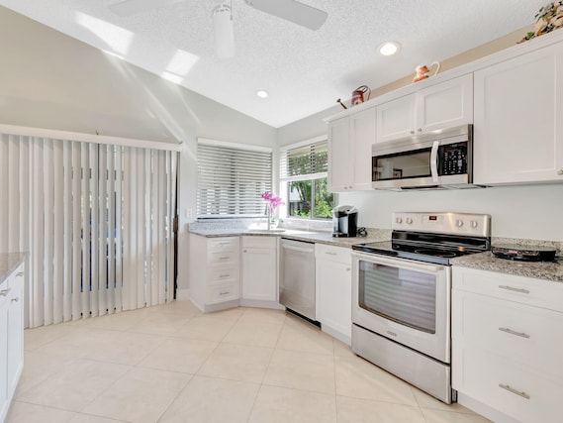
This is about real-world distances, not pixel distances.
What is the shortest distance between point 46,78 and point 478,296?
13.7 ft

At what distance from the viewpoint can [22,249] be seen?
261cm

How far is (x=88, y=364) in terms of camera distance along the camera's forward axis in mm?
2089

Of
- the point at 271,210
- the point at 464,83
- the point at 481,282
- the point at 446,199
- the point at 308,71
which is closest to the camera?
the point at 481,282

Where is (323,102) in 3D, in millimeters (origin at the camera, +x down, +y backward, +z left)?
(-1297, -3331, -488)

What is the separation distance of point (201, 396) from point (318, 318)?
4.37 ft

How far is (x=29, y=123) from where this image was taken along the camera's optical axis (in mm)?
2668

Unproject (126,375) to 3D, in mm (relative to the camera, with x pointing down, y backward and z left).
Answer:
(1189, -1960, 1128)

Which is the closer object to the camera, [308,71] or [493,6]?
[493,6]

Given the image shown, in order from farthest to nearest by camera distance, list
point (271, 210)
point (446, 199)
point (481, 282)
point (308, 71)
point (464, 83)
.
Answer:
point (271, 210) > point (308, 71) > point (446, 199) > point (464, 83) > point (481, 282)

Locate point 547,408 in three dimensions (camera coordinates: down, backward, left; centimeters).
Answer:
(96, -142, -130)

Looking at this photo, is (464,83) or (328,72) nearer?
(464,83)

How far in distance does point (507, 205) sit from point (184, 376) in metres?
2.61

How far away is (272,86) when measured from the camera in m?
3.18

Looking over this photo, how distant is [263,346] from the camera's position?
2.45 metres

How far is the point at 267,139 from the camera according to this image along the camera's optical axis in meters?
4.24

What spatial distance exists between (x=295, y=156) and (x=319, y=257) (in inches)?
72.3

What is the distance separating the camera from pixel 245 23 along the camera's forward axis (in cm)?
226

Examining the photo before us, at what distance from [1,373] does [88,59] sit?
306 cm

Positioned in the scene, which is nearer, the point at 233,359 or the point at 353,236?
the point at 233,359

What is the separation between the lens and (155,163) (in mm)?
3340

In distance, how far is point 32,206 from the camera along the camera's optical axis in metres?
2.66

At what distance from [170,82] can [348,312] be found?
3.39 meters
